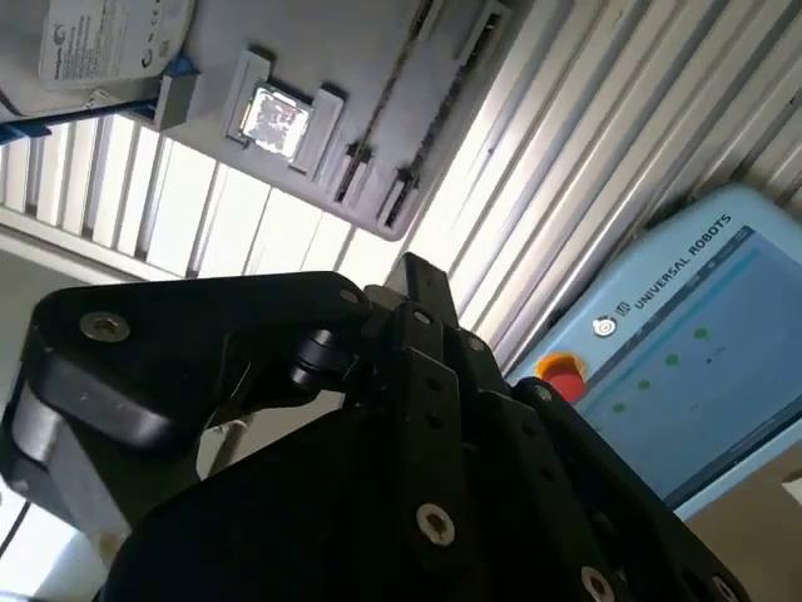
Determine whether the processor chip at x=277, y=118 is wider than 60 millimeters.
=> Nope
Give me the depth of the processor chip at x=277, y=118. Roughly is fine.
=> The processor chip at x=277, y=118 sits about 12 inches away.
